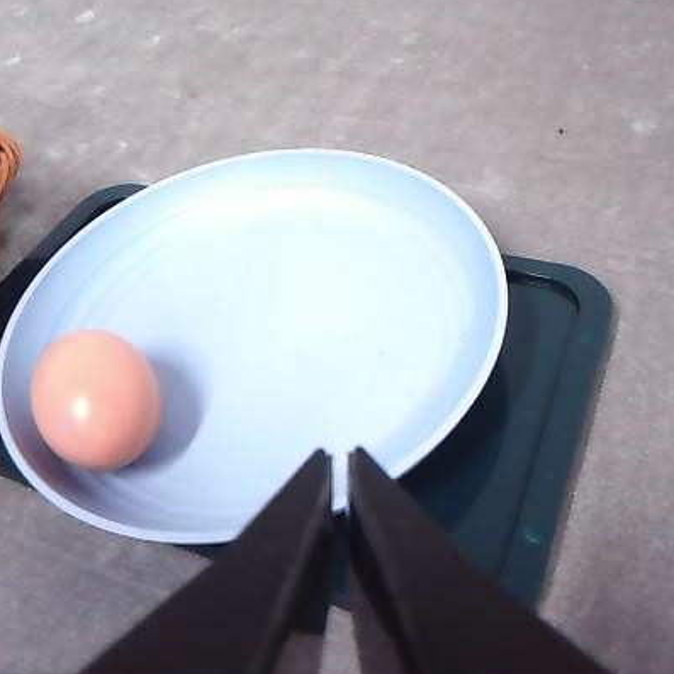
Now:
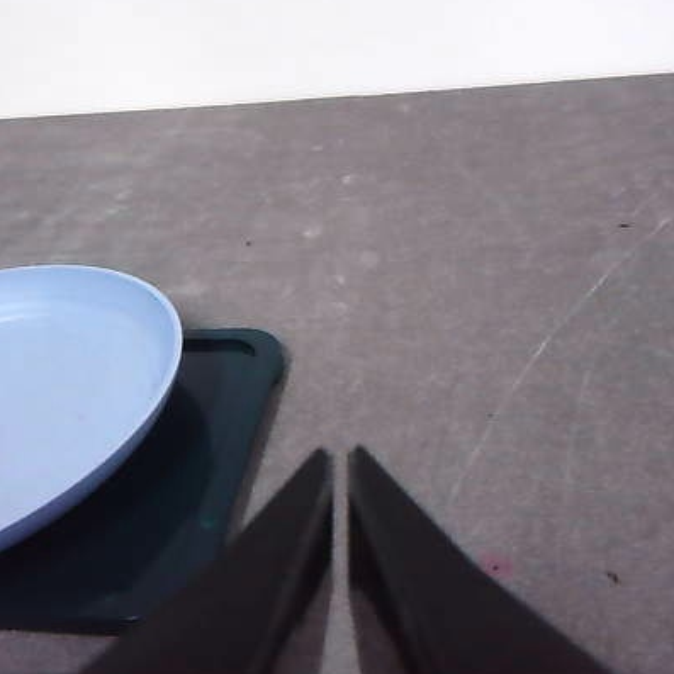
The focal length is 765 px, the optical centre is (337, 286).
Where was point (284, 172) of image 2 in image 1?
[605, 26]
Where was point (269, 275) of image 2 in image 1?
[588, 184]
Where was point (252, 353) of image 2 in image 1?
[576, 306]
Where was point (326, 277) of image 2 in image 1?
[663, 199]
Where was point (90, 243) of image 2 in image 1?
[376, 104]
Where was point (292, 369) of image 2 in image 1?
[620, 329]
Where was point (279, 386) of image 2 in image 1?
[604, 352]
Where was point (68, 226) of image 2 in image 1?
[350, 76]
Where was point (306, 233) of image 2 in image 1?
[636, 126]
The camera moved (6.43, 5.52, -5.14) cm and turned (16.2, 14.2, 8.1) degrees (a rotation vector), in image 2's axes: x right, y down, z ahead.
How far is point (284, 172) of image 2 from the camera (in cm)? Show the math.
Match in image 1: (605, 26)
Lens distortion: small
Corrected for the turn = (605, 26) rotated by (-16.2, -14.2, -8.1) degrees = (376, 240)
Parallax in x = 376 − 284 = 92 px
Pixels from centre = 376 − 337 = 39 px
Depth = (focal length × move right − pixels from centre × move ahead) / parallax = (765 × 6.43 − 39 × (-5.14)) / 92 = (4918.95 − (-200.46)) / 92 = 5119.41 / 92 = 55.6 cm
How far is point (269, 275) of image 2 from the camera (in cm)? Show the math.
Match in image 1: (588, 184)
Lens distortion: small
Corrected for the turn = (588, 184) rotated by (-16.2, -14.2, -8.1) degrees = (388, 382)
Parallax in x = 388 − 269 = 119 px
Pixels from centre = 388 − 337 = 51 px
Depth = (focal length × move right − pixels from centre × move ahead) / parallax = (765 × 6.43 − 51 × (-5.14)) / 119 = (4918.95 − (-262.14)) / 119 = 5181.09 / 119 = 43.5 cm
